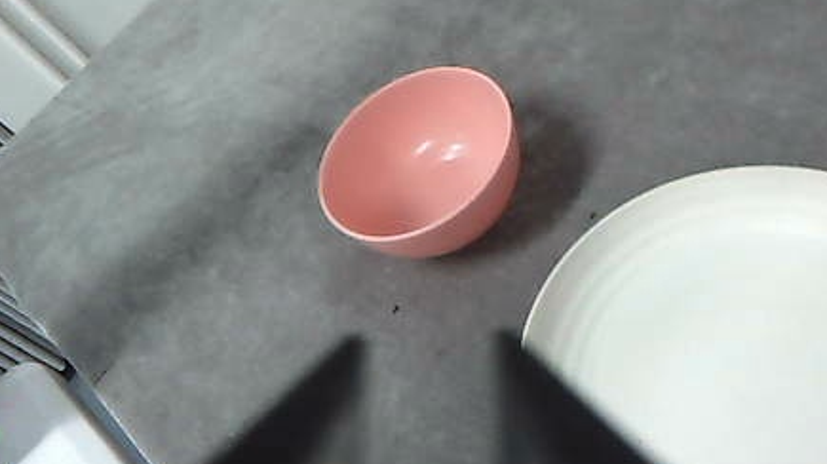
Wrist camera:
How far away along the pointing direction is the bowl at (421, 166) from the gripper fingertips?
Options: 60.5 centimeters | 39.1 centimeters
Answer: 39.1 centimeters
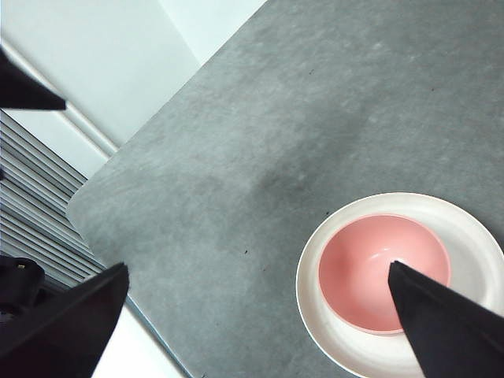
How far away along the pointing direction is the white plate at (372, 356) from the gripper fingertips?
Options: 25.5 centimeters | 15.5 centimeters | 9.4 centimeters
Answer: 15.5 centimeters
